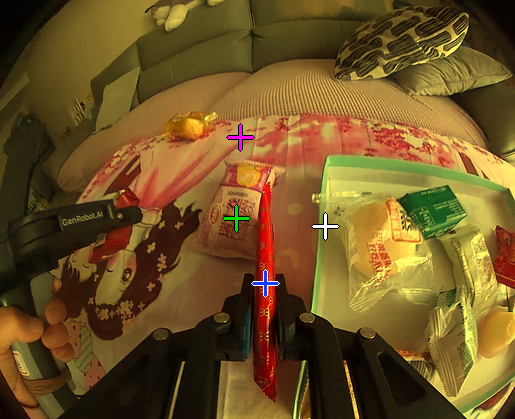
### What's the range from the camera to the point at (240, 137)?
28 centimeters

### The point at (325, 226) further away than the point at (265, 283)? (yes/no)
yes

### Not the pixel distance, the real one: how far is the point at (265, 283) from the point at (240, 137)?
25 centimeters

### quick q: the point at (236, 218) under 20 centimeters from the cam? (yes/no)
yes

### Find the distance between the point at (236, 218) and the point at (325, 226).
7 centimeters

